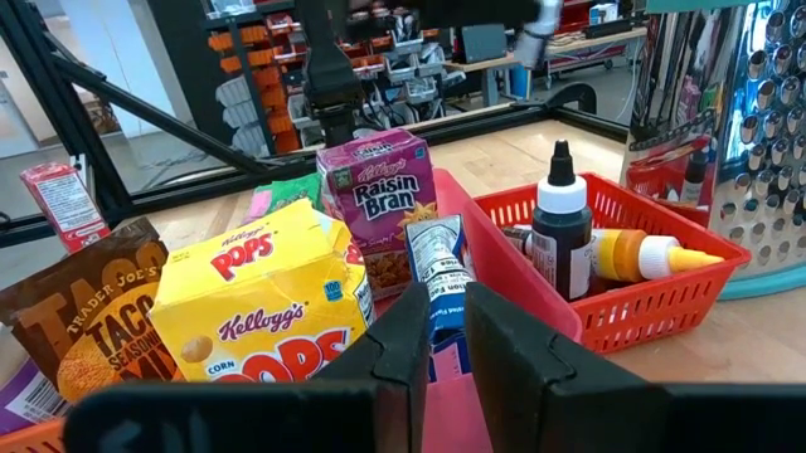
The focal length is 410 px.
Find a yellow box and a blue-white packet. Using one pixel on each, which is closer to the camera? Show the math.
Yellow box: pixel (265, 307), depth ≈ 13.6 cm
Blue-white packet: pixel (435, 237), depth ≈ 23.5 cm
Depths: 13.6 < 23.5
Answer: yellow box
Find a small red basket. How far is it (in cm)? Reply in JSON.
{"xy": [656, 308], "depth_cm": 22.4}
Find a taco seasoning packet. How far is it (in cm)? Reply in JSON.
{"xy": [73, 310], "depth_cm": 17.8}
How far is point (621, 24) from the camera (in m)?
2.169
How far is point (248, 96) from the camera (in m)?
2.430
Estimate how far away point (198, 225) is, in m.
0.545
